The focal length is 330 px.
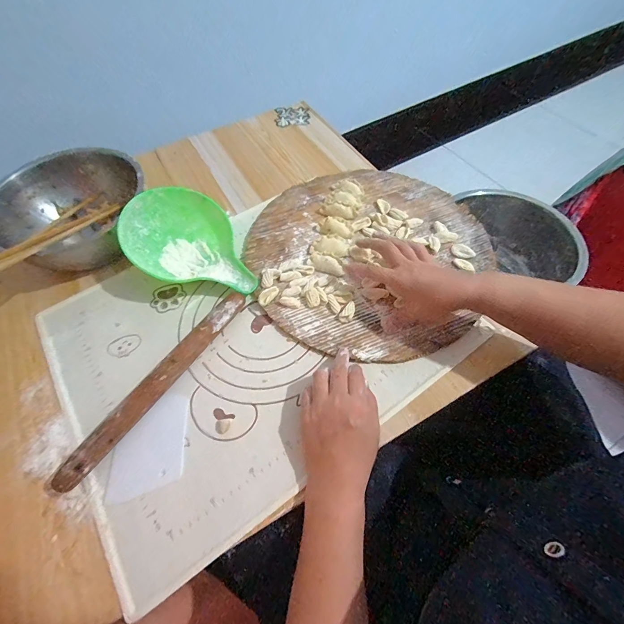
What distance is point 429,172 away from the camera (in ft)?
5.21

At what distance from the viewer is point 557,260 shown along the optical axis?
70.5 cm

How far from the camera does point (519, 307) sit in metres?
0.34

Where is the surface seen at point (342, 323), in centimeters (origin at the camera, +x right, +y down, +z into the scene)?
(4.0, 1.6, 43.1)

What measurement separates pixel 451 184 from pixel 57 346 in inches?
66.12

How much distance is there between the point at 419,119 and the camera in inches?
61.36

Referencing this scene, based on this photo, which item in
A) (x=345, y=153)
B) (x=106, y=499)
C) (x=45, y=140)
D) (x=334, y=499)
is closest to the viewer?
(x=334, y=499)

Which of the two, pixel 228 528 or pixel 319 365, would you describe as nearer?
pixel 228 528

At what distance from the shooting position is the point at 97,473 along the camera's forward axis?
13.98 inches

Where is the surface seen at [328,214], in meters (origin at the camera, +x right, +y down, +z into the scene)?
(0.026, -0.157, 0.526)

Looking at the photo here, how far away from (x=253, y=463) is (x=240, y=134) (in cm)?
63.2

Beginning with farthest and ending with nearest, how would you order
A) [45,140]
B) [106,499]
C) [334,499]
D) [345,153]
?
1. [45,140]
2. [345,153]
3. [106,499]
4. [334,499]

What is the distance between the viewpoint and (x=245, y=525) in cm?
32.6

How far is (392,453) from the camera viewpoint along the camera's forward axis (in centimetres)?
41.9

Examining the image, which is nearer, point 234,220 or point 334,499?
point 334,499

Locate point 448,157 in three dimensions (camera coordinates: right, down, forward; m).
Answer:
(0.633, -0.714, 1.514)

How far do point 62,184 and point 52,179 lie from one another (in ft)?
0.05

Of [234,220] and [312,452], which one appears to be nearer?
[312,452]

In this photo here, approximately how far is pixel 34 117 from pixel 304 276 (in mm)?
935

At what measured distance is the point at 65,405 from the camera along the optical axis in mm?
399

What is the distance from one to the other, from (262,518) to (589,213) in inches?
34.96

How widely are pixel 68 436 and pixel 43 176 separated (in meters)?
0.42

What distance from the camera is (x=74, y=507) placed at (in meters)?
0.34
